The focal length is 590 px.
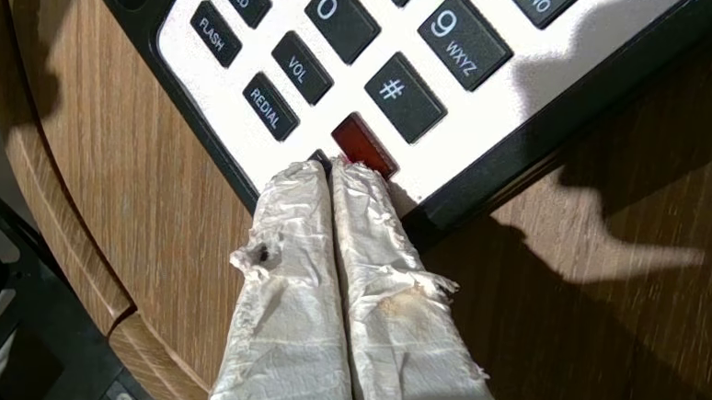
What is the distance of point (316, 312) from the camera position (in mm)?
83

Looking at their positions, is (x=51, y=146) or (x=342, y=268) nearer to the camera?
(x=342, y=268)

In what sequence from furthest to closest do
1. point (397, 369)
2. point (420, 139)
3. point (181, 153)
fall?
point (181, 153), point (420, 139), point (397, 369)

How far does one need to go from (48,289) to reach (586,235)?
1.196ft

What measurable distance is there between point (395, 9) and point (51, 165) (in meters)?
0.160

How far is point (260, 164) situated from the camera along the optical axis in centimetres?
15.2

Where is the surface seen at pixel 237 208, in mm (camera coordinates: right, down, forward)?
(-38, 3, 184)

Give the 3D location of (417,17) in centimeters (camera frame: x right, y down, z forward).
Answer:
(1.2, -3.7, 12.6)

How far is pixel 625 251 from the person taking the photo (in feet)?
0.465

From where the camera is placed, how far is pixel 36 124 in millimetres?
228

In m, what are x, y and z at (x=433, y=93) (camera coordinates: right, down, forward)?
(0.016, -0.022, 0.127)

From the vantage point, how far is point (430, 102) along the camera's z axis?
0.128m

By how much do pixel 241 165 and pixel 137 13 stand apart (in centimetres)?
5.4

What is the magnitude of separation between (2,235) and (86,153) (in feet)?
0.831

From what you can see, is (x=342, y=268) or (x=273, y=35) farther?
(x=273, y=35)

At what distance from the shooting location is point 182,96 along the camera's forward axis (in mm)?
161

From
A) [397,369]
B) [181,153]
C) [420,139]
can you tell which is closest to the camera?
[397,369]

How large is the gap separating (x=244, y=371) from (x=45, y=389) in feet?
1.237

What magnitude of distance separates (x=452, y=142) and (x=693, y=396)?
0.078 metres

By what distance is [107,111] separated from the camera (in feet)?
0.677

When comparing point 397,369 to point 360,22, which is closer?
point 397,369

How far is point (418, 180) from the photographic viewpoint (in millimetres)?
133

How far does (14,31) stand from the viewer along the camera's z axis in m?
0.236
